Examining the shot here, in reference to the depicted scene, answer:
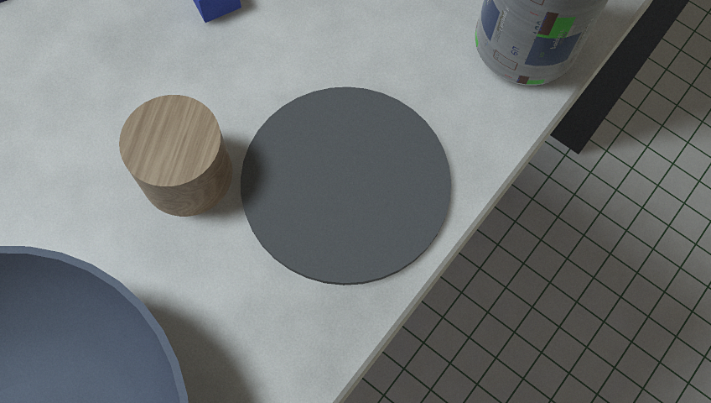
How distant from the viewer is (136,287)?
0.35m

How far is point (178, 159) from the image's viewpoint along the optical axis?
12.87 inches

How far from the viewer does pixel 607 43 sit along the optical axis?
395mm

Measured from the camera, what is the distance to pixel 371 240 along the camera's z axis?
352 mm

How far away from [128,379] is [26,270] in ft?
0.20

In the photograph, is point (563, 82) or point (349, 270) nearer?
point (349, 270)

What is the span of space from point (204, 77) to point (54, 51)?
0.08 metres

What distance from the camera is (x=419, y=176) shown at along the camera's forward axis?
1.192 ft

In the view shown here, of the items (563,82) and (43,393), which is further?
(563,82)

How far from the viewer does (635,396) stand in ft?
3.85

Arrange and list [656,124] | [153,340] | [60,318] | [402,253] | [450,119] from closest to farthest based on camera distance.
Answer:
[153,340], [60,318], [402,253], [450,119], [656,124]

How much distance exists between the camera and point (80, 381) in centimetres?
32.7

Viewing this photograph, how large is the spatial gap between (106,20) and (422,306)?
2.934 feet

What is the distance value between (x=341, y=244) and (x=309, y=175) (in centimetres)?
3.7

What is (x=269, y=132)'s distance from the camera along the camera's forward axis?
0.37 metres

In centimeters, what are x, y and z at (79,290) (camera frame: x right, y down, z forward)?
(-11.2, 3.6, 31.0)

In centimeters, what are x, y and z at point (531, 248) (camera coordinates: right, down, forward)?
(28.8, 7.6, 125.4)
